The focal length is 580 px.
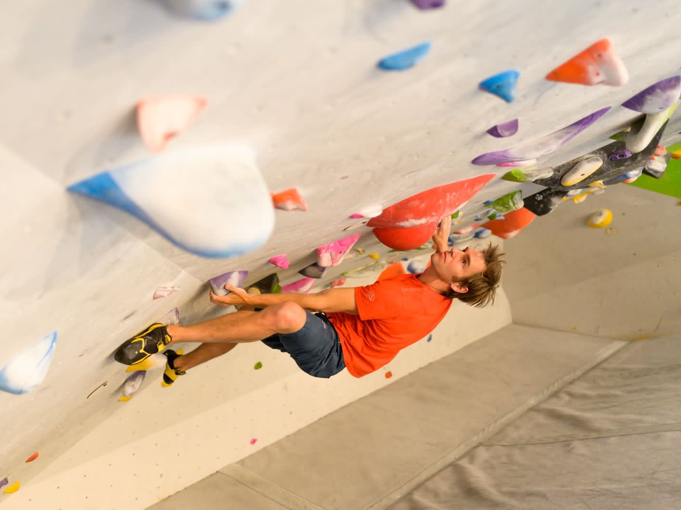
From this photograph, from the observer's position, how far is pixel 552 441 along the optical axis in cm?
234

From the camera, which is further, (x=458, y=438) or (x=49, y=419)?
(x=458, y=438)

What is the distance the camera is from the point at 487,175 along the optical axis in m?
1.41

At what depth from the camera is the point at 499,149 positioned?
3.70ft

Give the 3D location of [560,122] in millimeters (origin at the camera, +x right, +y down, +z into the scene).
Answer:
(421, -253, 1116)

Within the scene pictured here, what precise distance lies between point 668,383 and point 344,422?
58.4 inches

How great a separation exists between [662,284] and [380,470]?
2.27 meters

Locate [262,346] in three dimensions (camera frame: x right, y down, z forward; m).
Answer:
(-0.35, 0.41, 2.61)

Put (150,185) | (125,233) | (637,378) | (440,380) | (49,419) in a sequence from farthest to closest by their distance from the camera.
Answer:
(440,380)
(637,378)
(49,419)
(125,233)
(150,185)

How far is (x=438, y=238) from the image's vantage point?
1778mm

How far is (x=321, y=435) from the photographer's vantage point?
2.77m

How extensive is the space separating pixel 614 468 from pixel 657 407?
0.57 m

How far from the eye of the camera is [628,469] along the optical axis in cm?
182

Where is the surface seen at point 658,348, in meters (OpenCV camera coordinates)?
(1.79, 0.53, 3.28)

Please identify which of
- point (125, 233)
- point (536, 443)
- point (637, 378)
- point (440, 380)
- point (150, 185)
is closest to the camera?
point (150, 185)

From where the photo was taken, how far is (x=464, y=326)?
3.83 metres

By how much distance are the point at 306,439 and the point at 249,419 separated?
31 centimetres

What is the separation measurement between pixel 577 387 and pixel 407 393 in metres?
0.89

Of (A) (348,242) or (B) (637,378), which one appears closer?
(A) (348,242)

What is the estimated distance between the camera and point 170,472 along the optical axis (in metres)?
2.28

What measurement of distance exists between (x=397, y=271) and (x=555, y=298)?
2.22 metres

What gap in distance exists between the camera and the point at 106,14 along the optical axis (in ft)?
1.37

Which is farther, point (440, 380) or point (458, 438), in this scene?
point (440, 380)
